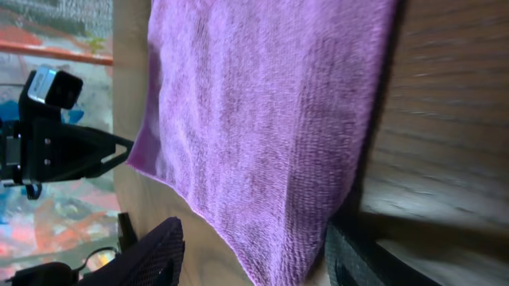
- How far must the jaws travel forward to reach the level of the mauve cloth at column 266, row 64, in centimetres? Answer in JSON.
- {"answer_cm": 5.6}
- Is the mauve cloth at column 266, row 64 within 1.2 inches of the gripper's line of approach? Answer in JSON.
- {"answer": false}
